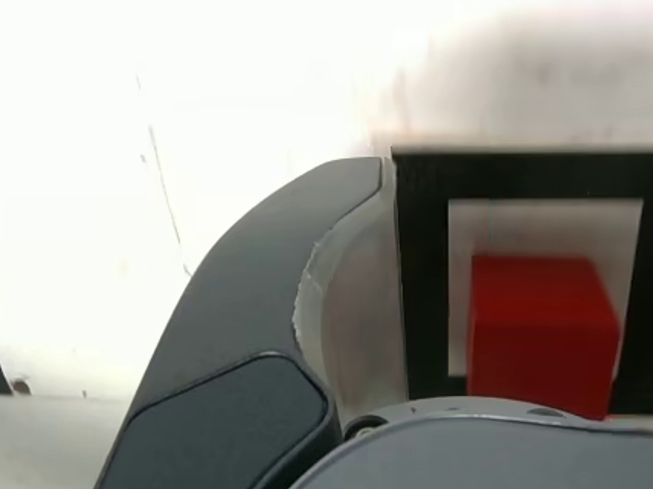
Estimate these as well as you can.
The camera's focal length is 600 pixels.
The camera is 17.9 centimetres above the work surface.
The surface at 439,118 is 0.0 centimetres above the work surface.
